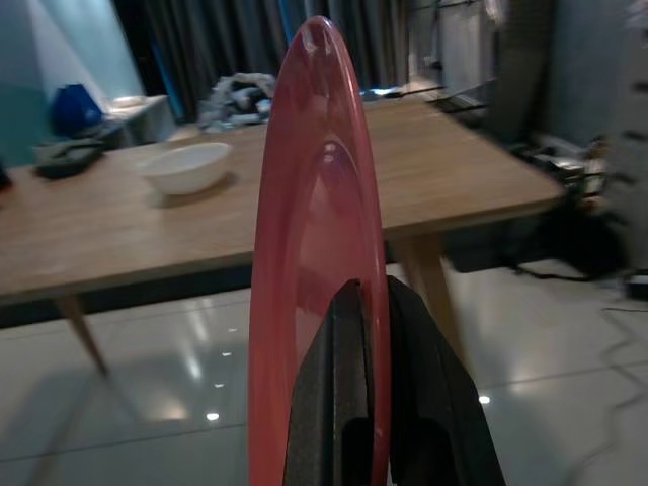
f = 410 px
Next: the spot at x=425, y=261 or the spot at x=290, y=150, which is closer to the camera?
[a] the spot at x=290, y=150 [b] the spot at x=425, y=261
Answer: a
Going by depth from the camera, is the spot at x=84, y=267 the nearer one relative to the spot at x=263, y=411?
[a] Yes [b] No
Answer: b
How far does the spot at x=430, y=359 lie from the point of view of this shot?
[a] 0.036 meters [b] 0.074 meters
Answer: b
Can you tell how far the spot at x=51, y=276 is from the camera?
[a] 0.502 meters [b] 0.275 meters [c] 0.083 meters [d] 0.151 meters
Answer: a
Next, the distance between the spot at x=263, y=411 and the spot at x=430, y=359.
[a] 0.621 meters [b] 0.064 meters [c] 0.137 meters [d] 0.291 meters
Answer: c
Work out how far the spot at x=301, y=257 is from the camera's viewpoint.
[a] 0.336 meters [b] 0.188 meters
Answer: b
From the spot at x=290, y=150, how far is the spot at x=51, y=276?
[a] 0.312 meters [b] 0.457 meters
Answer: b
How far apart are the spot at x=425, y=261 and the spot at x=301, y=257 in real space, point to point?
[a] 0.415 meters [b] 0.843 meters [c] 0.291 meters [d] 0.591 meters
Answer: a
